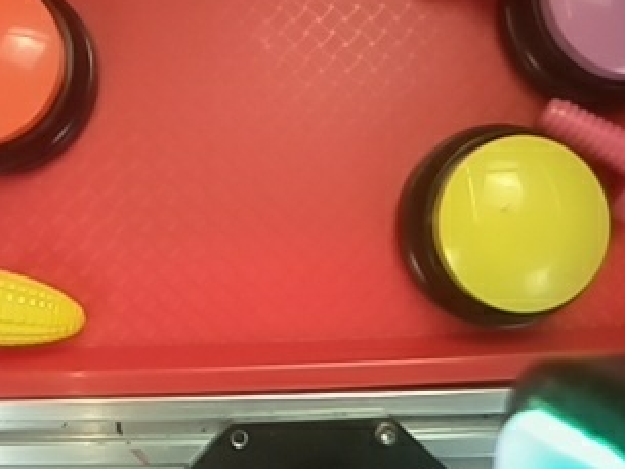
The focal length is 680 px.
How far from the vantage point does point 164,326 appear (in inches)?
12.05

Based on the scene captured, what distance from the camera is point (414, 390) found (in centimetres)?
31.5

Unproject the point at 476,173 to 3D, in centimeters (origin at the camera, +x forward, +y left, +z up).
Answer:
(28.4, -6.8, 2.5)

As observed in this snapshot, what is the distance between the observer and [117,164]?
30.5cm

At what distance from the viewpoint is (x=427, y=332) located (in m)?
0.316

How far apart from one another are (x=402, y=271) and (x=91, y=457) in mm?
169

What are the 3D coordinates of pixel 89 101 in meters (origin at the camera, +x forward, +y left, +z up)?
(0.300, 0.101, 0.061)

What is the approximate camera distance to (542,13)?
0.945 feet

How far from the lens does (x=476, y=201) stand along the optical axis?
0.931 feet

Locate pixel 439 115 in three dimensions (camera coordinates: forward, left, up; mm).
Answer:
(317, -59, 55)

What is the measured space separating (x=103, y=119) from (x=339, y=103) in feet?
0.358

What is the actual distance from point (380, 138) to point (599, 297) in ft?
0.412

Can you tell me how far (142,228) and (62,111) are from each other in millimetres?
63

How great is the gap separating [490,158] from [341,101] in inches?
2.90

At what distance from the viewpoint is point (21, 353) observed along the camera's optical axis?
30.0cm

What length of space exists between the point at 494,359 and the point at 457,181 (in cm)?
8.5

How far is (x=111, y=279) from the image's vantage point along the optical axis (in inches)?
11.96

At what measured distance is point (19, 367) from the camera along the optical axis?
0.293 meters
